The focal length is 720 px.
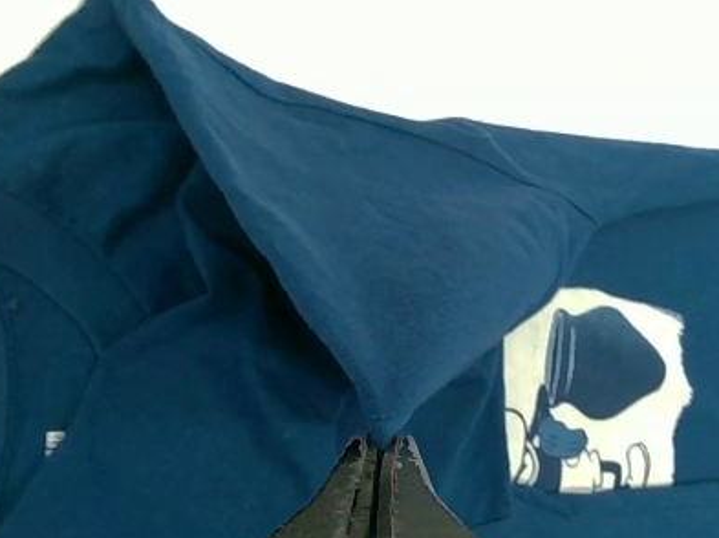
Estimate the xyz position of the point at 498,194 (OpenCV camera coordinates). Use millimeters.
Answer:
(62, -32, 314)

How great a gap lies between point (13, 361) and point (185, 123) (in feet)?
0.328

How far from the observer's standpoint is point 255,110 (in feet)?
0.927

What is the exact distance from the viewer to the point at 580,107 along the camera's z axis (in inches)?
14.21

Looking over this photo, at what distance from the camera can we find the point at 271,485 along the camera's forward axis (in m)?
0.279

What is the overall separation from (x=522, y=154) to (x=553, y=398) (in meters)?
0.118

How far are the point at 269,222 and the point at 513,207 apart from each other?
0.120m

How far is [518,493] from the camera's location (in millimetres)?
317

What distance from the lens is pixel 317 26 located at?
30.7 cm

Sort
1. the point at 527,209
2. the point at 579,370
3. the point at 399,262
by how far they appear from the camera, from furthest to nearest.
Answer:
the point at 579,370, the point at 527,209, the point at 399,262

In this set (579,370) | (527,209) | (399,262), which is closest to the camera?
(399,262)

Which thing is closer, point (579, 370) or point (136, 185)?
point (136, 185)

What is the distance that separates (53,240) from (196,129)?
6.3 centimetres

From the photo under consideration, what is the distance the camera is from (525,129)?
0.341 meters

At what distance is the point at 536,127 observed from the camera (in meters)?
0.348

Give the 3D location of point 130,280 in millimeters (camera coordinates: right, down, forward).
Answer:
(-82, 5, 268)

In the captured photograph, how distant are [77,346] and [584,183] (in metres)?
0.235

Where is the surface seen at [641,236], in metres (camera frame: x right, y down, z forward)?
(0.150, -0.017, 0.369)

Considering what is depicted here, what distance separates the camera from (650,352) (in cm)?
36.5

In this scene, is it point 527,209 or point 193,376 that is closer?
point 193,376

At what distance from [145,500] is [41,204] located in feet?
0.362

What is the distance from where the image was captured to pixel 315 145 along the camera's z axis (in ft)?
0.945

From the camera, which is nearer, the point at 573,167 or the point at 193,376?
the point at 193,376
